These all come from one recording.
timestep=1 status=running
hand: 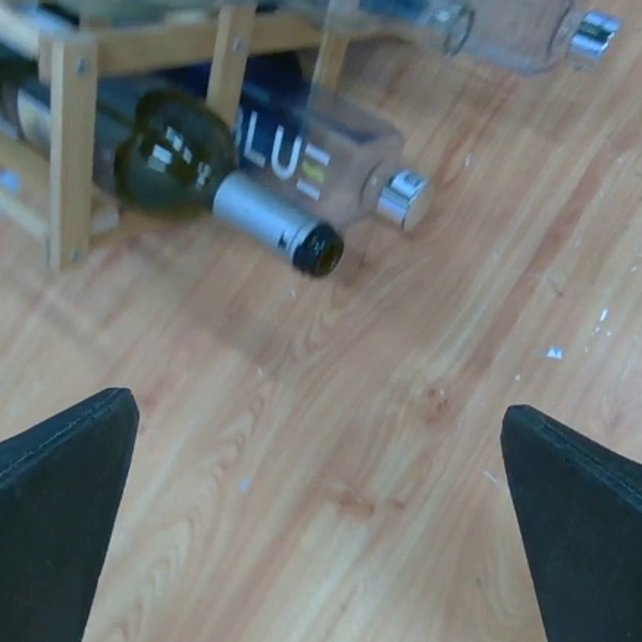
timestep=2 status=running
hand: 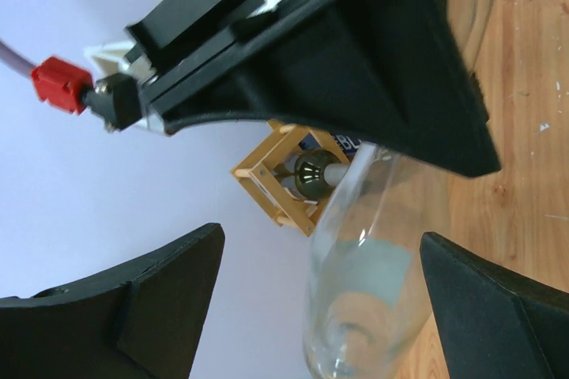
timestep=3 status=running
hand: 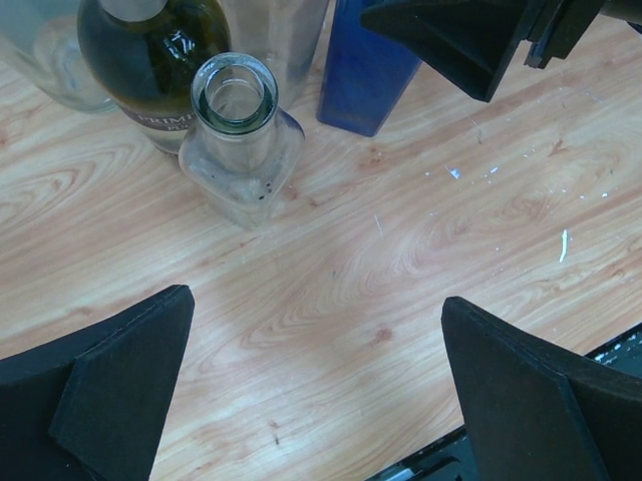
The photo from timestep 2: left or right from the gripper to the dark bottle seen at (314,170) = left
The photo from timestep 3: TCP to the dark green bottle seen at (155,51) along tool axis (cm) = 11
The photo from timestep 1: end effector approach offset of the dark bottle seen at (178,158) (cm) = 20
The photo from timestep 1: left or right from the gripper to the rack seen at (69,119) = left
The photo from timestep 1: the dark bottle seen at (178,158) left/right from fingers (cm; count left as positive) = 8
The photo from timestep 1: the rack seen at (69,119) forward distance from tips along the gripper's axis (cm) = 19
